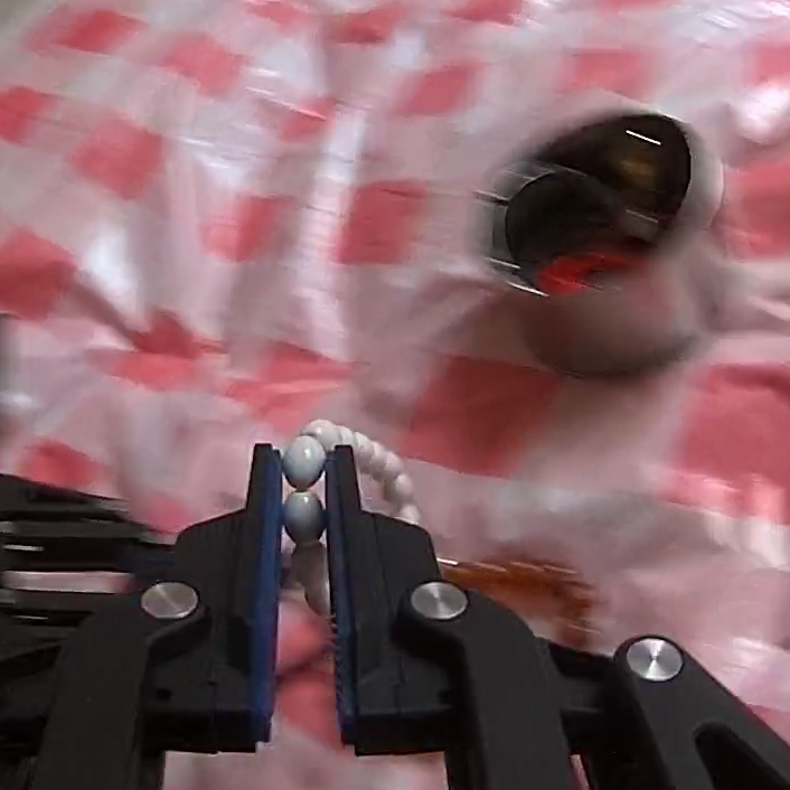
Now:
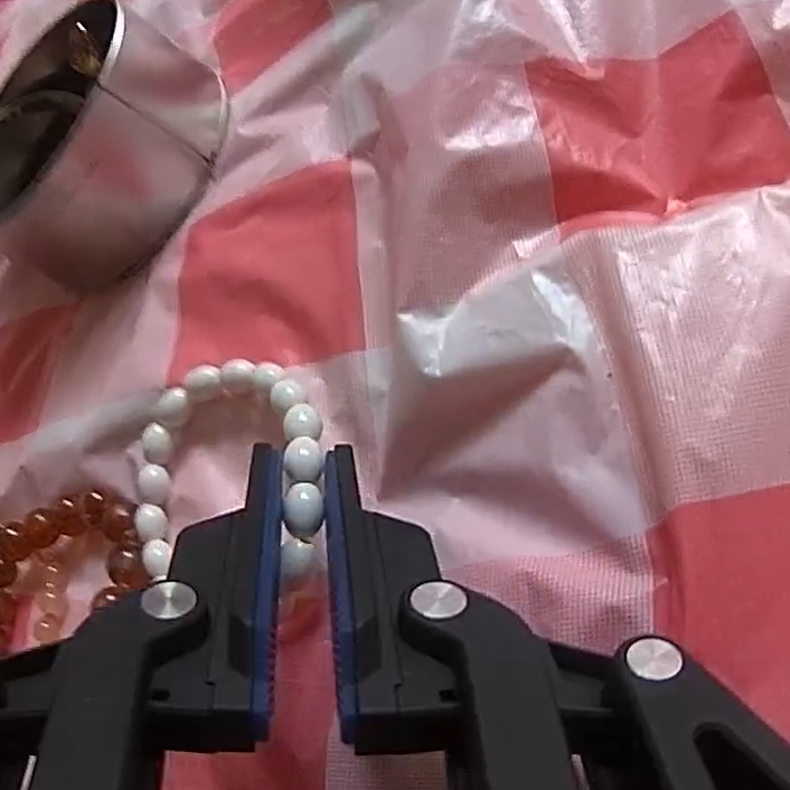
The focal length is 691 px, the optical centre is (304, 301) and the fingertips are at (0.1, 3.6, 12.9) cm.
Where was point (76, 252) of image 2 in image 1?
[600, 344]
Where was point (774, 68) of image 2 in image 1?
out of view
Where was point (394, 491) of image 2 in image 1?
out of view
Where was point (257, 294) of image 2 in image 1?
[758, 454]
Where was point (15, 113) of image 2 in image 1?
[544, 176]
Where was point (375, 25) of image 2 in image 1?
out of view
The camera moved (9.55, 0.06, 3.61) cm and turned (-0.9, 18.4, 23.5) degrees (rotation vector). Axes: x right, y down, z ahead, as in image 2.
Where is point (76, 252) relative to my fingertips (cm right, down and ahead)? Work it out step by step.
In image 1: (600, 344)
Lens distortion: too large to triangulate
Estimated depth ≈ 20.9 cm
Right of the camera ≈ -7.2 cm
Down from the camera ≈ -1.5 cm
From the fingertips = (right, down, depth) - fingertips = (-7.2, -1.5, 20.9) - (0.1, 3.6, 12.9) = (-7.3, -5.1, 8.0) cm
Would closing now pinch that exact spot? no
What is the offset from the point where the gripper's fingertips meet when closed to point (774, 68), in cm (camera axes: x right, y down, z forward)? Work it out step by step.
In image 1: out of view, so can't triangulate
Estimated depth ≈ 11.5 cm
Right of the camera ≈ 10.0 cm
Down from the camera ≈ -4.9 cm
From the fingertips = (right, down, depth) - fingertips = (10.0, -4.9, 11.5) - (0.1, 3.6, 12.9) = (9.9, -8.5, -1.4) cm
Would closing now pinch that exact spot? no
